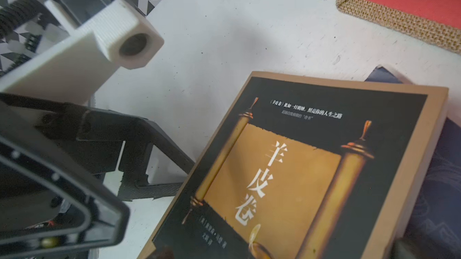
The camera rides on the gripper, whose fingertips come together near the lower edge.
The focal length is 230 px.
how far do I still have to push forward to be even with the book seen at 286,217
Roughly is fine. Use a full sentence.

Counting only the direction the gripper points, the book seen at 286,217 is ahead of the jaw tips by 0.02m.

How much lateral travel brings the tool tip in line with the book seen at 286,217? Roughly is fine. Use a full sentence.

The TCP must translate sideways to align with the book seen at 286,217, by 0.01m to the right.

